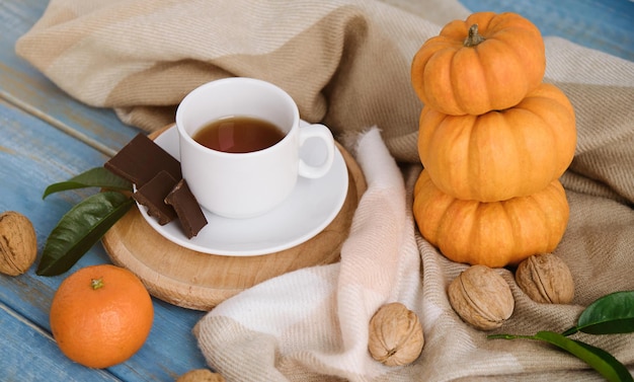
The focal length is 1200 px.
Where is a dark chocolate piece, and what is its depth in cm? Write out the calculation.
Position in the image: (143, 161)
Endpoints: (105, 162), (179, 162)
Span in the image = 179 − 105 = 74 px
Physical span ≈ 4.9 cm
Depth = focal length × physical span ÷ span in the image = 1200 × 4.9 ÷ 74 = 79.5 cm
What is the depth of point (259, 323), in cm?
74.5
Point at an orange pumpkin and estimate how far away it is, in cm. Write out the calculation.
Position in the image: (499, 147)
Endpoints: (422, 163), (574, 131)
Span in the image = √((574 − 422)² + (163 − 131)²) = 155 px
Physical span ≈ 9.7 cm
Depth = focal length × physical span ÷ span in the image = 1200 × 9.7 ÷ 155 = 75.1 cm
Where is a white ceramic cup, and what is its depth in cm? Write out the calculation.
Position in the image: (249, 168)
Endpoints: (176, 116), (320, 176)
Span in the image = √((320 − 176)² + (176 − 116)²) = 156 px
Physical span ≈ 10.2 cm
Depth = focal length × physical span ÷ span in the image = 1200 × 10.2 ÷ 156 = 78.5 cm
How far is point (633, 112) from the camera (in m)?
0.82
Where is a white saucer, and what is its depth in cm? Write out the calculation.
Position in the image: (268, 225)
Endpoints: (153, 227), (341, 205)
Span in the image = √((341 − 153)² + (227 − 205)²) = 189 px
Physical span ≈ 12.6 cm
Depth = focal length × physical span ÷ span in the image = 1200 × 12.6 ÷ 189 = 80.0 cm
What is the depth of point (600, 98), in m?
0.84
